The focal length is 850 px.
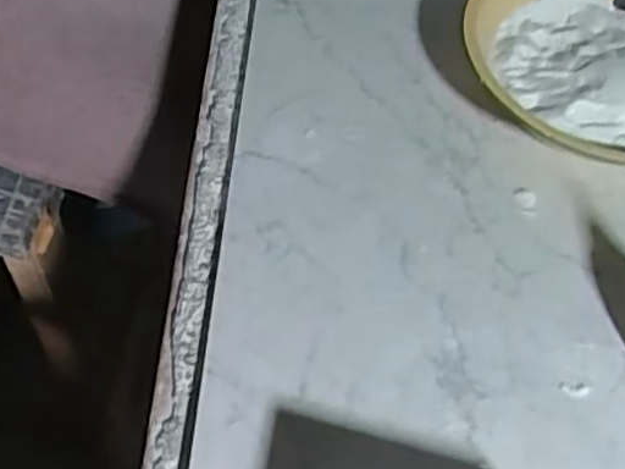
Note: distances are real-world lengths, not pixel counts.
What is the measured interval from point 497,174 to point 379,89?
9.5 cm

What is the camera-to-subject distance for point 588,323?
18.44 inches

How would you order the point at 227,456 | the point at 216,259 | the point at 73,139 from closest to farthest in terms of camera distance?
the point at 227,456 → the point at 216,259 → the point at 73,139

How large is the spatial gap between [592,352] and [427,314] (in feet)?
0.291

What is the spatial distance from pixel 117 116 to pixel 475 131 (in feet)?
0.928

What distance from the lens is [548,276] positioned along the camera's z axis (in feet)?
1.584

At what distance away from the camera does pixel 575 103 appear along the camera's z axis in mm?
516

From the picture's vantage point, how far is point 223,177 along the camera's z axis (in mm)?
513

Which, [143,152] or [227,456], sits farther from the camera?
[143,152]

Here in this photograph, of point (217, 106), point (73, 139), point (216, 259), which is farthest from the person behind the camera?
point (73, 139)

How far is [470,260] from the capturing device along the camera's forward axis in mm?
483

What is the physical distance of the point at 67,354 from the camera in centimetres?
90.7

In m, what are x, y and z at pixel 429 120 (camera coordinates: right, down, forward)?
(0.074, -0.073, 0.537)

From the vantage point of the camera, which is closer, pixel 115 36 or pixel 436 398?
pixel 436 398

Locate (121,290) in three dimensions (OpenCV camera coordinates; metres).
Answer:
(-0.230, 0.066, 1.018)

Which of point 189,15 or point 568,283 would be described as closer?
point 568,283

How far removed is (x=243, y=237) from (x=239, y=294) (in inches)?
1.38

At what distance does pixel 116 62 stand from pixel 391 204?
11.15 inches

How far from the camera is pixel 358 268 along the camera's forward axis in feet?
1.561

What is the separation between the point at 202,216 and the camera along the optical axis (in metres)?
0.501

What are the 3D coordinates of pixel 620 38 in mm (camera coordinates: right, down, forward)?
(207, -132, 564)

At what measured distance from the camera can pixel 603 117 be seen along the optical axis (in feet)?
1.689

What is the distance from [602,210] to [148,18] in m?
0.395
